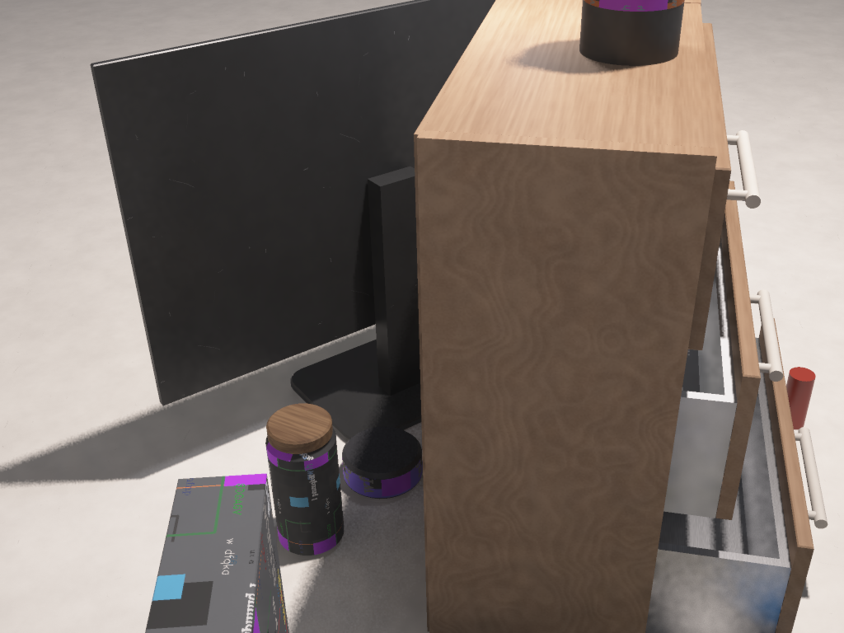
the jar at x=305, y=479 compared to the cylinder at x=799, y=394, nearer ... the jar
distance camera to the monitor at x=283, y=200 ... 97 centimeters
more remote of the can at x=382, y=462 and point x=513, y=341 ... the can at x=382, y=462
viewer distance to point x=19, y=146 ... 187 centimeters
